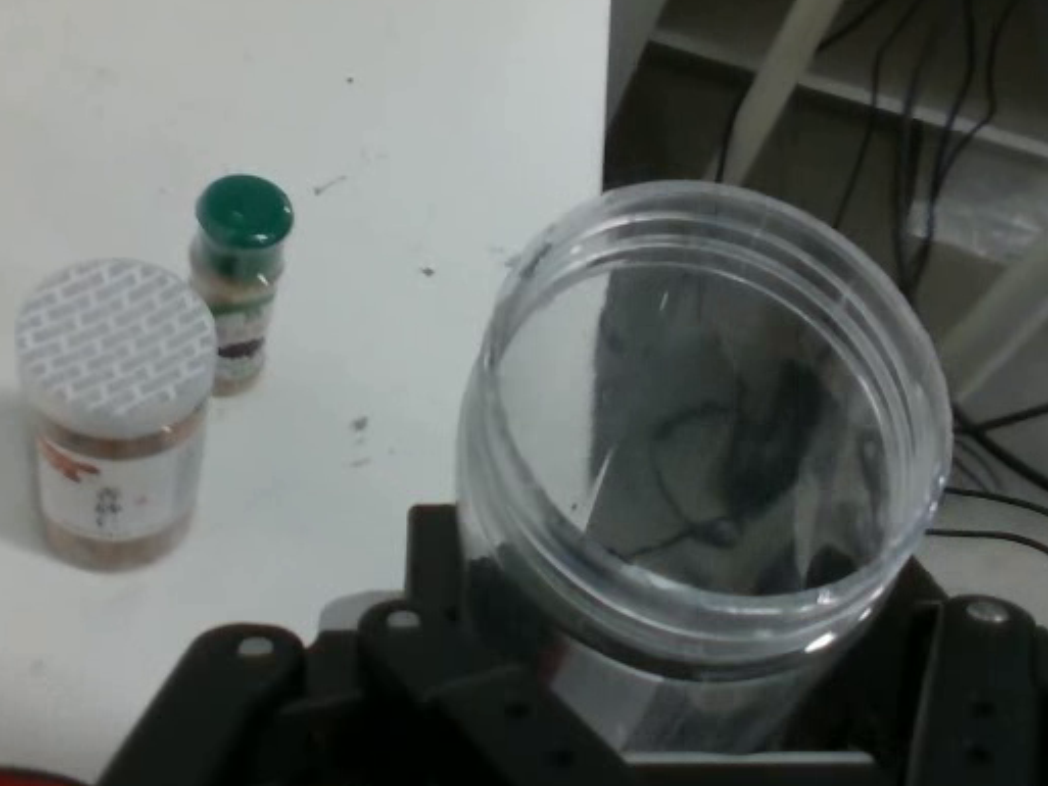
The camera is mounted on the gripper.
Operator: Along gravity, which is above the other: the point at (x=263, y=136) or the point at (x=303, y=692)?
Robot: The point at (x=303, y=692).
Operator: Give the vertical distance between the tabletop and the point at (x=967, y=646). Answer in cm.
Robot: 35.0 centimetres.
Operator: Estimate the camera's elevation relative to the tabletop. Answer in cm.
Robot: 45.9 centimetres.
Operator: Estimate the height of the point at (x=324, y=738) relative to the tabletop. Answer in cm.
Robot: 32.6 centimetres.
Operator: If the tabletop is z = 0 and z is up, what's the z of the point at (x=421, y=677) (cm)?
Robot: 33.9 centimetres.
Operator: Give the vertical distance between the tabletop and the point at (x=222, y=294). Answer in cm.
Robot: 7.0 centimetres.
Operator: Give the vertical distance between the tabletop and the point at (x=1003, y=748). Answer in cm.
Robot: 36.2 centimetres.
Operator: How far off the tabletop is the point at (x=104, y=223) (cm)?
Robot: 0.0 centimetres.
